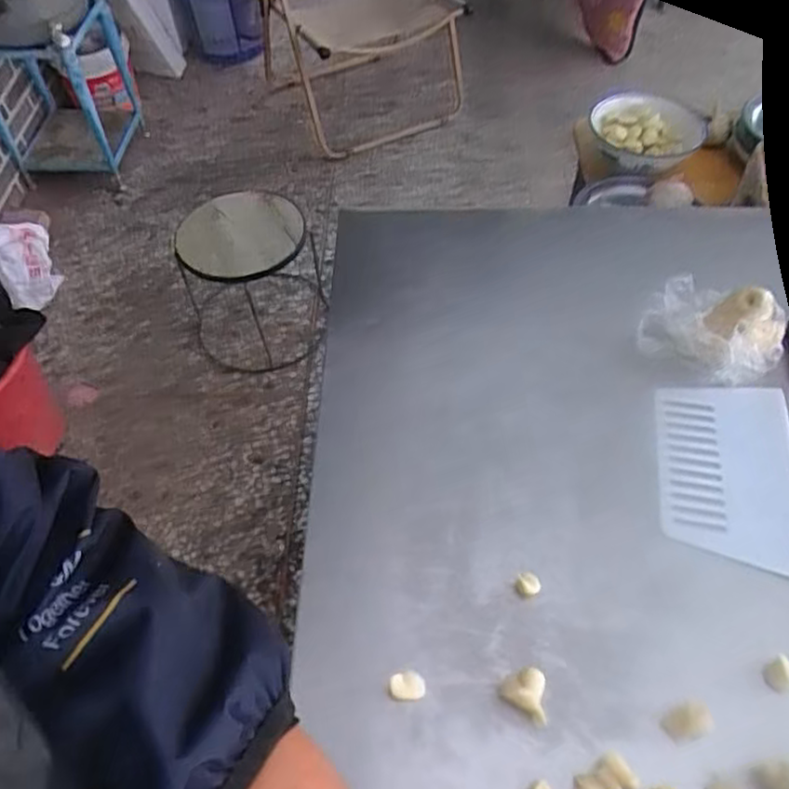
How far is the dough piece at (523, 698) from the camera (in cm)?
47.4
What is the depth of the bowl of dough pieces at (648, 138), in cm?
108.3
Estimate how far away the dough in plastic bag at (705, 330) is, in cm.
66.1
